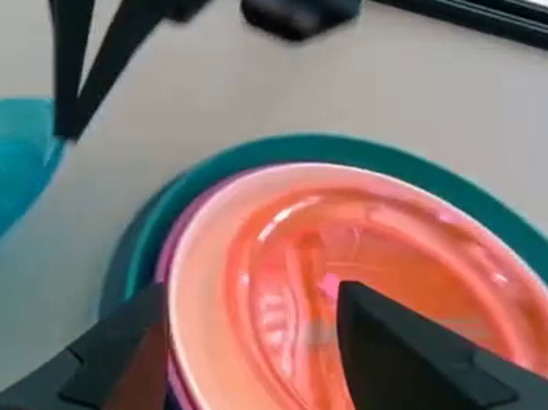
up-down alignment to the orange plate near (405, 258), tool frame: 5 cm down.
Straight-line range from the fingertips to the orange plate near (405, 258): 18 cm.
